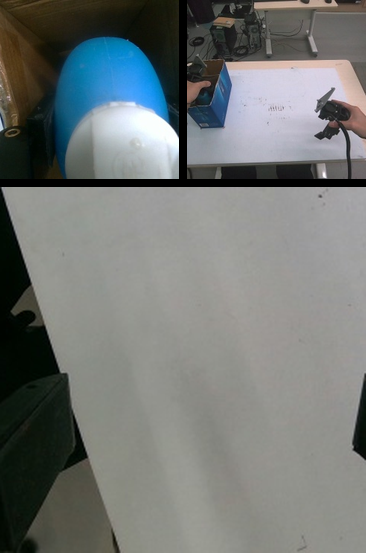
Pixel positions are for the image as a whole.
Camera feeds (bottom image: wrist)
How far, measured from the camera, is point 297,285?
0.195 metres

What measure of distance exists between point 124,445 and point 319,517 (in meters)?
0.117

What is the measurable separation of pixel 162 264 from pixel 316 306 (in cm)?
9.6

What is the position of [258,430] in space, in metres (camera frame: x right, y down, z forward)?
(0.043, 0.034, 0.190)

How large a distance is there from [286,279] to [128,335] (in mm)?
100

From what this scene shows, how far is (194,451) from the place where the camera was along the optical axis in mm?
193

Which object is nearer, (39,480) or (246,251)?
(39,480)

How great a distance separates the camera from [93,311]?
0.681ft

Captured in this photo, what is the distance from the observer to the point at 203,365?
197 mm

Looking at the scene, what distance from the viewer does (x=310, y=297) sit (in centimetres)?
19.3

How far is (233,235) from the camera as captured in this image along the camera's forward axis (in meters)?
0.202

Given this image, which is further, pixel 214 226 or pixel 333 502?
pixel 214 226

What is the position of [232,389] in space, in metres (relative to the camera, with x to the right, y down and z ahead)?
(0.029, 0.011, 0.194)

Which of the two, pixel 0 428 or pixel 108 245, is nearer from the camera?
pixel 0 428

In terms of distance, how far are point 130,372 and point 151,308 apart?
1.63 inches

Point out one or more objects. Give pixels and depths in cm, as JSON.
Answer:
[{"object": "white counter", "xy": [257, 340], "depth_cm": 19.5}]

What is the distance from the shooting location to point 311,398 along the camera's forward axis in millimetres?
188

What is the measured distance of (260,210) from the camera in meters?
0.201
